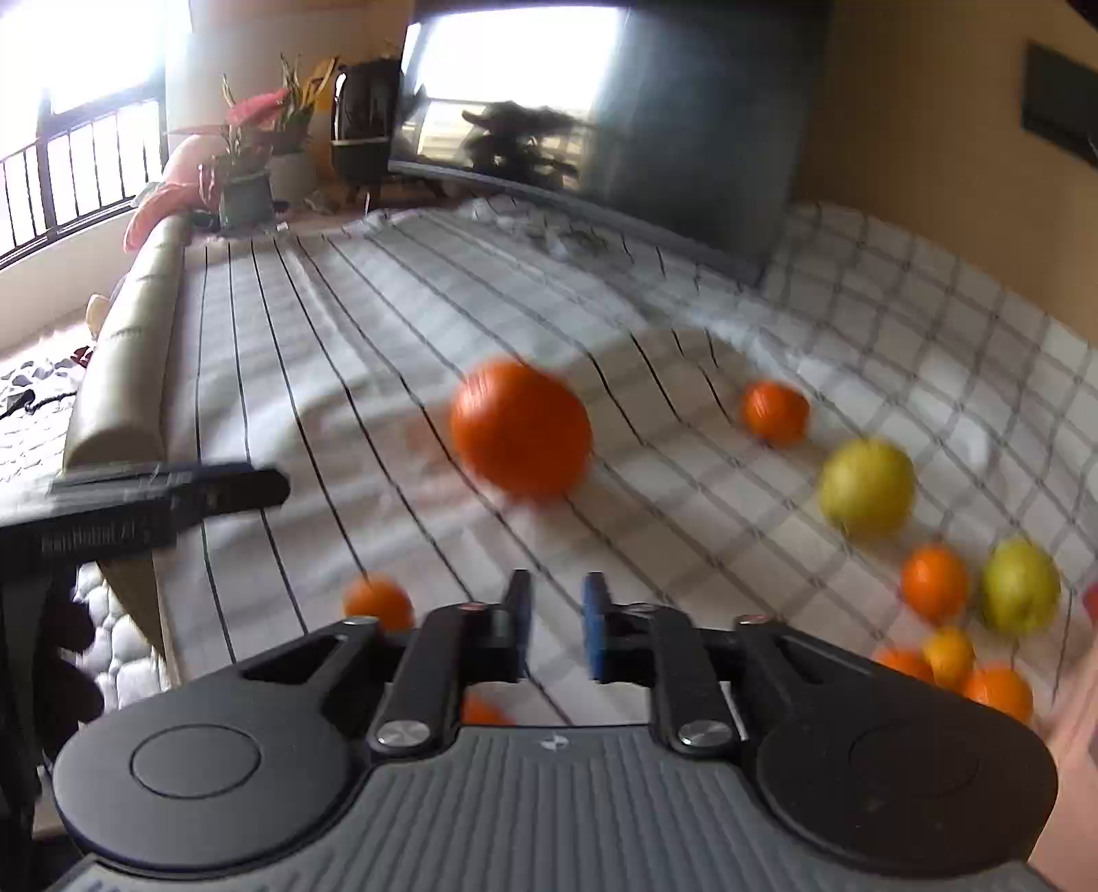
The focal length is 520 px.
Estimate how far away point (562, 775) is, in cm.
5.0
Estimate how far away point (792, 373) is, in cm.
36.8
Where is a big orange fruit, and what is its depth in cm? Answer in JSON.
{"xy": [522, 429], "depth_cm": 24.8}
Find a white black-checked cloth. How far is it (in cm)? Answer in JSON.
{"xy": [385, 330], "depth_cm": 42.1}
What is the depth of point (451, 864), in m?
0.04
